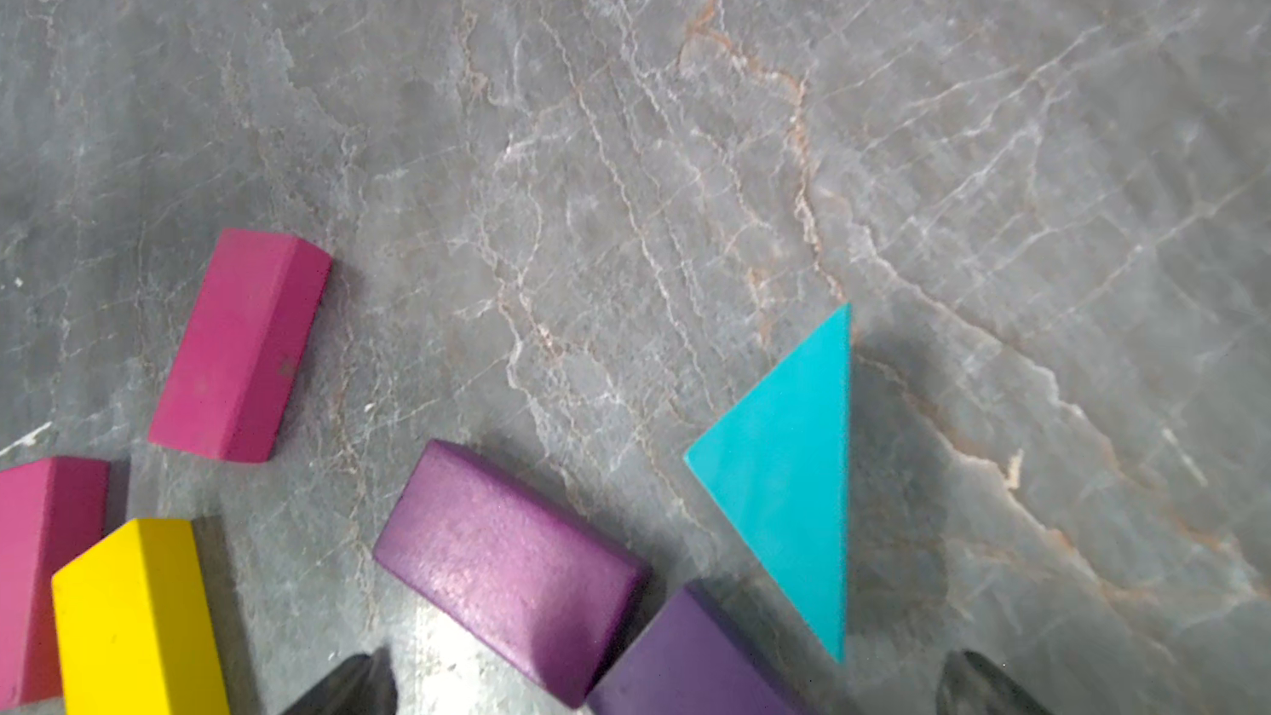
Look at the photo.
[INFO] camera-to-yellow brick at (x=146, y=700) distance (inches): 5
